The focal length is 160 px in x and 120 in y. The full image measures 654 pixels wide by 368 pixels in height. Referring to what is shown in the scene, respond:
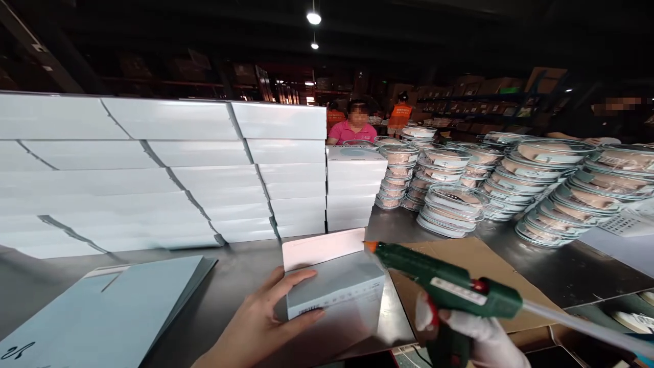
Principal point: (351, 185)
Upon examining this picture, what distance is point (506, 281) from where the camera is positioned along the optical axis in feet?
1.350

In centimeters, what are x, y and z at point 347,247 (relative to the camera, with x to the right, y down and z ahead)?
(-0.7, 14.0, 27.6)

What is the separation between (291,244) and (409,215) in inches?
21.48

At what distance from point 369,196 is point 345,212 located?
0.102 m

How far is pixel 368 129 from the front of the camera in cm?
142.7

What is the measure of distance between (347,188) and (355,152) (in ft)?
0.407

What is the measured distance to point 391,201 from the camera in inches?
25.94

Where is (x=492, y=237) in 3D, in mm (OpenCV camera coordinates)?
(576, 285, 662)

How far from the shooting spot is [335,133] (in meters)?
1.400

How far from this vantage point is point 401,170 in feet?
1.842

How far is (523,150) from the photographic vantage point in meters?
0.465

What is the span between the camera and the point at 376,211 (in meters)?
0.695

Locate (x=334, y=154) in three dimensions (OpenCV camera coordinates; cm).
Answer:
(-4.2, -10.2, 40.0)

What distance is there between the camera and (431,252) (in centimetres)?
47.2

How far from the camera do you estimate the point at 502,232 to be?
627mm

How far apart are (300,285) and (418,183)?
54.7 cm
